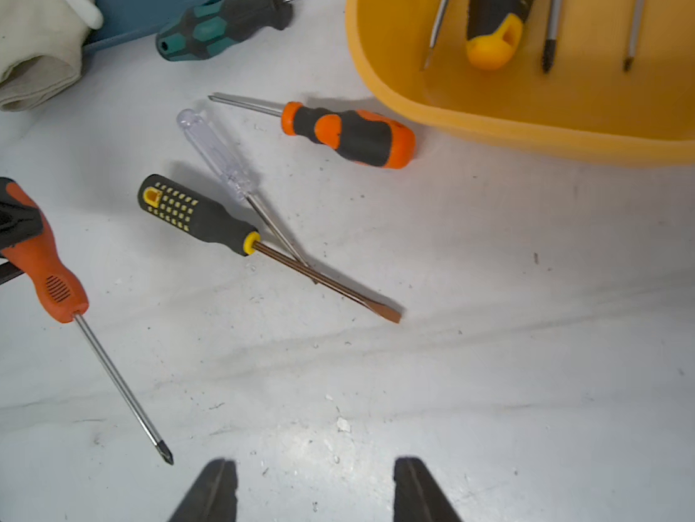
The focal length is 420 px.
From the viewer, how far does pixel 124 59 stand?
32.3 cm

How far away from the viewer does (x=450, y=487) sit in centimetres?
21.6

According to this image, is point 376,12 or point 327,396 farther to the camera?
point 327,396

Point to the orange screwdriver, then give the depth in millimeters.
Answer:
(55, 282), 227 millimeters

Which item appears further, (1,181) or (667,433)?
(1,181)

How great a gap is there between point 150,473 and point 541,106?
0.33 meters

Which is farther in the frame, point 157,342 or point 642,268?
point 157,342

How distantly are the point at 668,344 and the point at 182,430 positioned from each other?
276mm

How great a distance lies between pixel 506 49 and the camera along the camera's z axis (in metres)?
0.19

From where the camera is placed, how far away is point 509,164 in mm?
208

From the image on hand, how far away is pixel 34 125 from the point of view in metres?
0.37

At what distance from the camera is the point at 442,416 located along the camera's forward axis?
0.22 m

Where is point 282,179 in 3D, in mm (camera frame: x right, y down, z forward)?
(-42, -48, 259)

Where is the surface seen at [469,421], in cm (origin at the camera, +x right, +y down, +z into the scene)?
(5.8, 7.2, 21.3)

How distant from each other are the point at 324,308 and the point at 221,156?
0.11 m

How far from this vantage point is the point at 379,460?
0.23 m

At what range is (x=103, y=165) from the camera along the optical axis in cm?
32.9

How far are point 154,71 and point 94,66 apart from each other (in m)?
0.08
